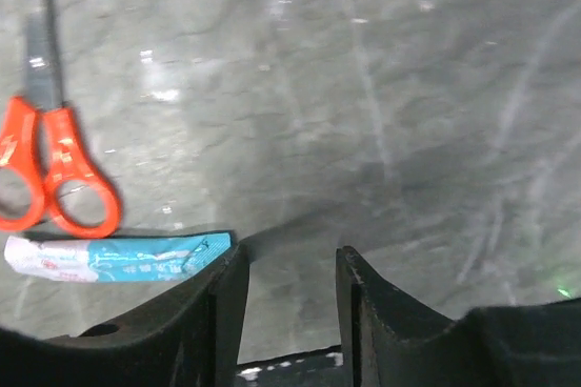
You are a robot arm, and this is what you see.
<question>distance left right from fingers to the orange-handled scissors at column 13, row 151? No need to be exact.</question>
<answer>For the orange-handled scissors at column 13, row 151: 9 cm to the left.</answer>
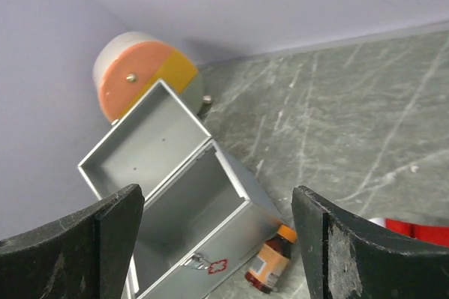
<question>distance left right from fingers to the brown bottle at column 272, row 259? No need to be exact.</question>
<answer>For the brown bottle at column 272, row 259: 7 cm to the right.</answer>
